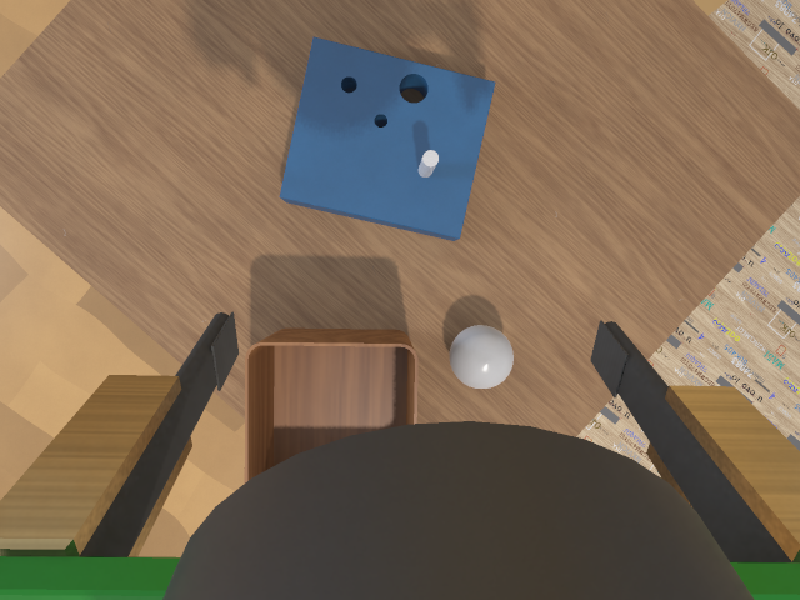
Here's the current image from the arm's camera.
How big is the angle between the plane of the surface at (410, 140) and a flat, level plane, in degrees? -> ~0 deg
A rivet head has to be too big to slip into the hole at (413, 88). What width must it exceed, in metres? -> ~0.017 m
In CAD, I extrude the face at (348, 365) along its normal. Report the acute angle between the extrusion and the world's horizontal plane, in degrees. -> ~90 deg
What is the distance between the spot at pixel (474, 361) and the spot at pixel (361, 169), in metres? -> ~0.133 m
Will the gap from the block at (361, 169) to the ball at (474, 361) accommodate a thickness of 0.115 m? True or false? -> false
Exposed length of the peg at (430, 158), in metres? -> ~0.031 m
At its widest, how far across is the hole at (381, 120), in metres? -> ~0.008 m
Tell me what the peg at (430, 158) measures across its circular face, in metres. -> ~0.009 m
